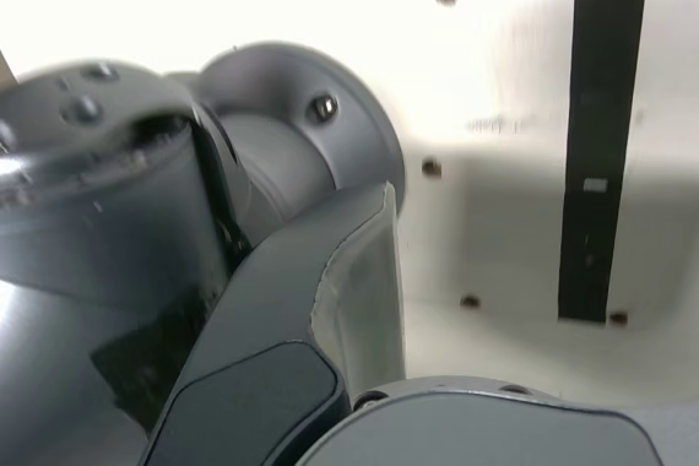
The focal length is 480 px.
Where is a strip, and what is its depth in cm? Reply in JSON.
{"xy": [600, 122], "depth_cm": 16.6}
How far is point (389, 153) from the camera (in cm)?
19.0
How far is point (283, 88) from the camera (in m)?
0.183
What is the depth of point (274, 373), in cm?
7.0
